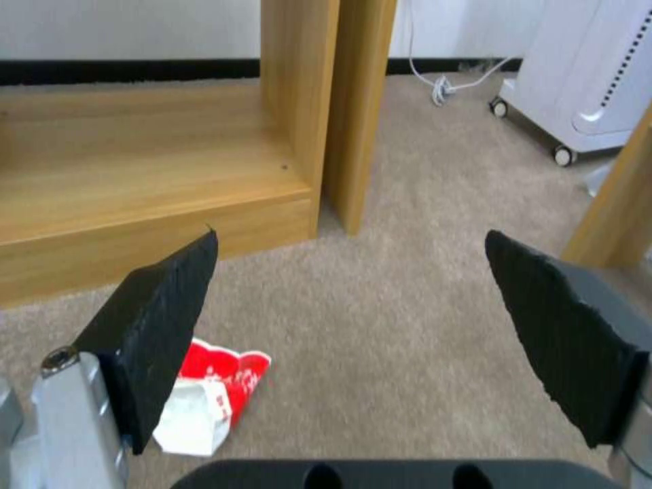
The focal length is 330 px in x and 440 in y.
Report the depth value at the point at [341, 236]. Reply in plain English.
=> The point at [341, 236] appears at a camera distance of 70.1 cm.
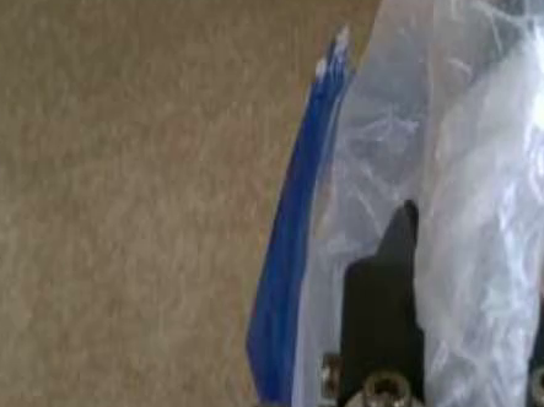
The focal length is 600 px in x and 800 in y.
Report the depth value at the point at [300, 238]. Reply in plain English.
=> The point at [300, 238] appears at a camera distance of 17.0 cm.
